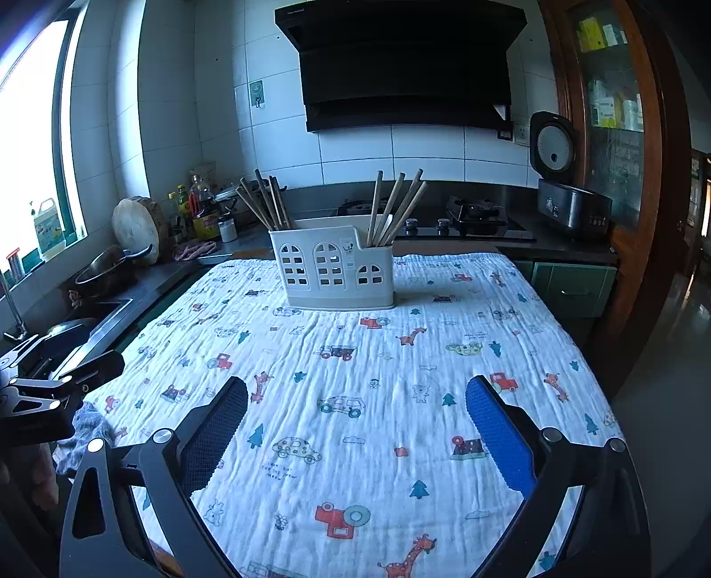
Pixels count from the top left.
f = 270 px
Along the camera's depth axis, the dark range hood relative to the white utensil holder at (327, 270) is farther.
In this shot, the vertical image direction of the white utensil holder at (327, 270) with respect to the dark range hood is down.
